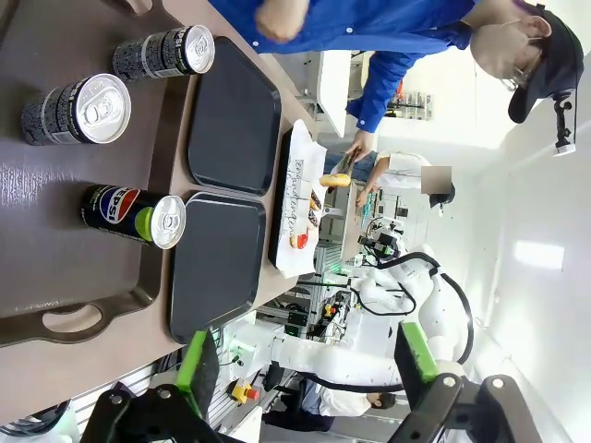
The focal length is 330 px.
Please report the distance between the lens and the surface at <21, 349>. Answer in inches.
10
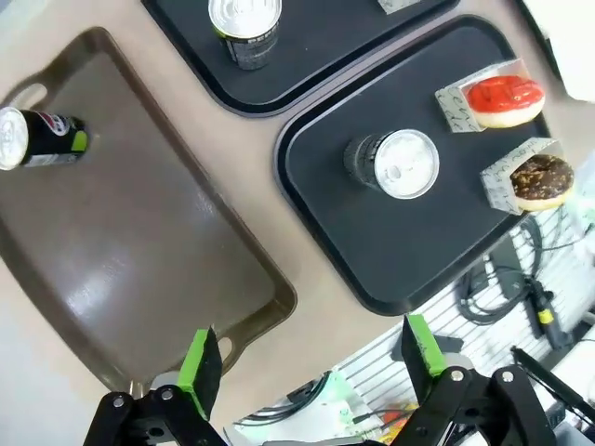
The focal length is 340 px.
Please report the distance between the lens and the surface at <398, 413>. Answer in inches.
24
